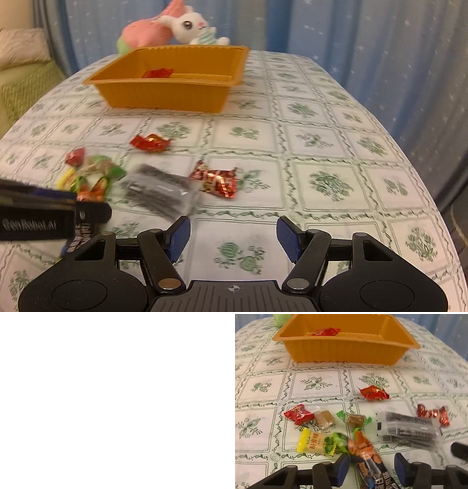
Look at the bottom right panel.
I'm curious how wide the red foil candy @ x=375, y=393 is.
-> 2.3 cm
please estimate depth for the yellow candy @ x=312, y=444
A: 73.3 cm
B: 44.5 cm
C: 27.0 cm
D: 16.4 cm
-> D
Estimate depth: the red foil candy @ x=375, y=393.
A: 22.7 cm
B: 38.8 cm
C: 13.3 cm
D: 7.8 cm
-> A
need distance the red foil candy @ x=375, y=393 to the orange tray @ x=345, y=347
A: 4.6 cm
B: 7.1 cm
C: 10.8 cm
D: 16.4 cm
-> C
